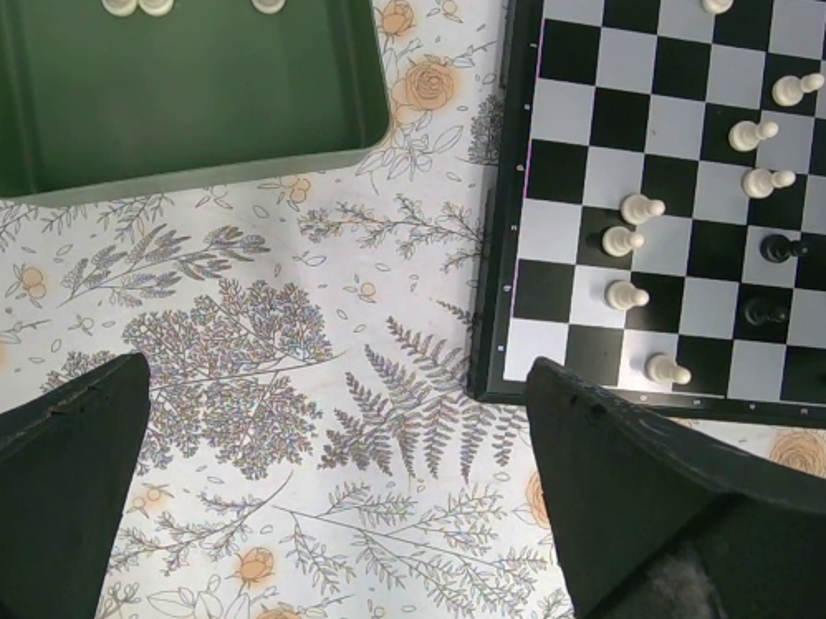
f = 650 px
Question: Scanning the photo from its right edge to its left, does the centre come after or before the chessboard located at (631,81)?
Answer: after

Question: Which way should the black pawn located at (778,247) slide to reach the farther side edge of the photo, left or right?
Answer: left

